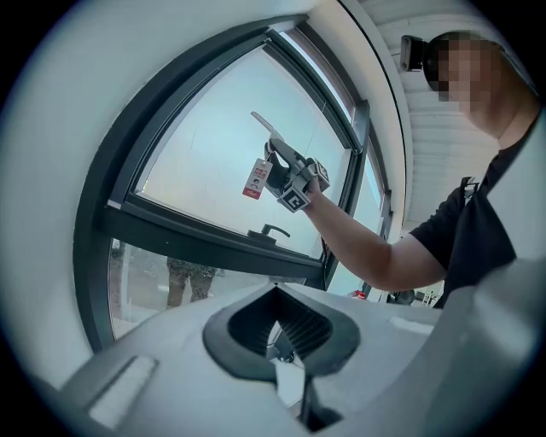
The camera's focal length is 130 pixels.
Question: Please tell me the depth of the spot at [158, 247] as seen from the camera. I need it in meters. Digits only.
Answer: 0.222

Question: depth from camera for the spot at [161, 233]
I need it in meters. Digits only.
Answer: 0.223

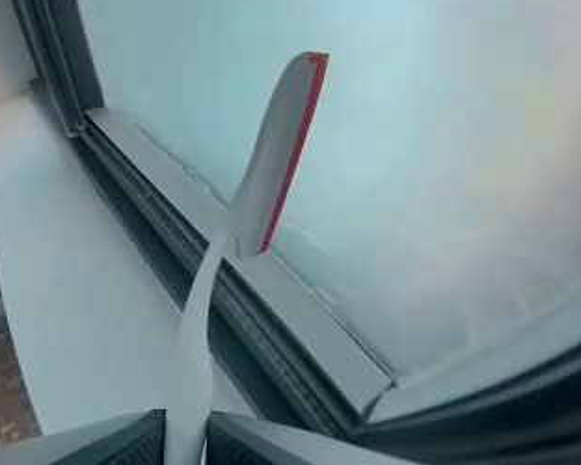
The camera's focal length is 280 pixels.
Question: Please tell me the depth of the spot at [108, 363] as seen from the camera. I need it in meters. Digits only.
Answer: 0.276

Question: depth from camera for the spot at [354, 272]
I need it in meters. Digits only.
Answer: 0.255

